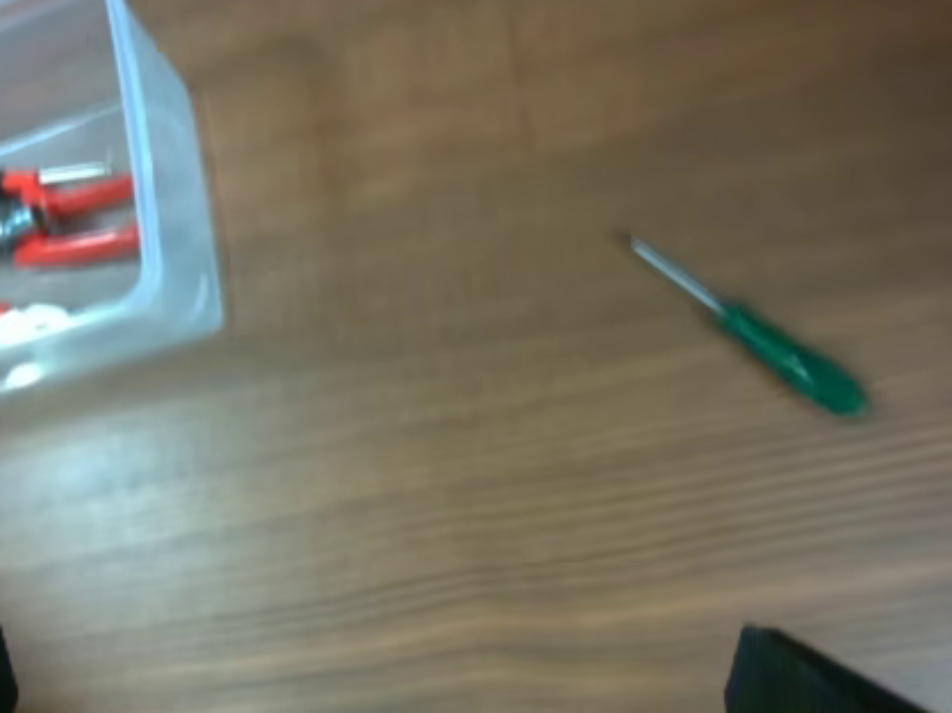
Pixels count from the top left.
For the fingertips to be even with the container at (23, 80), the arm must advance 39.1 centimetres.
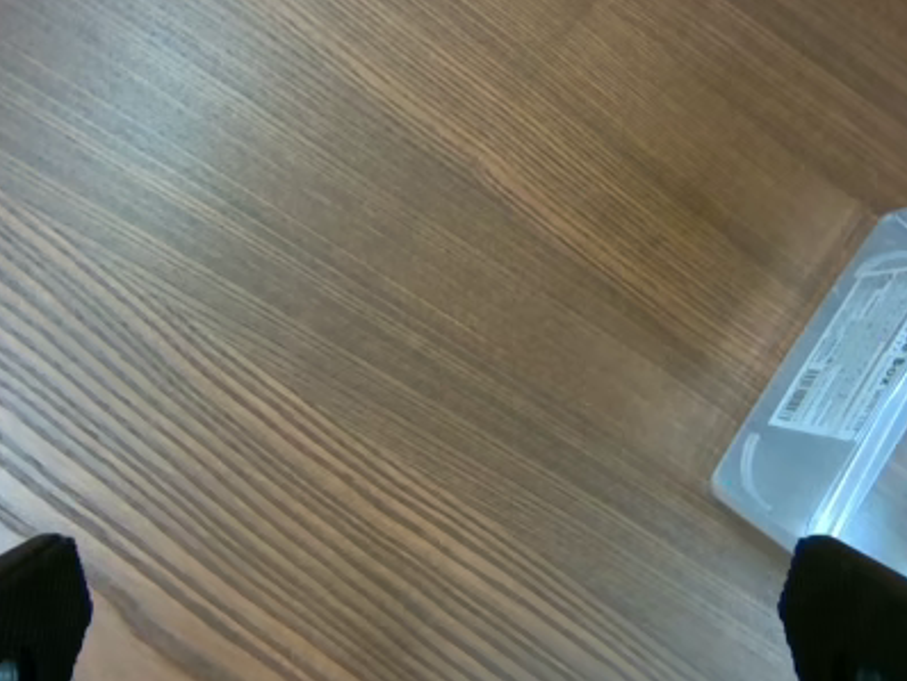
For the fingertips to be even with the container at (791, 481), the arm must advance 14.8 centimetres.
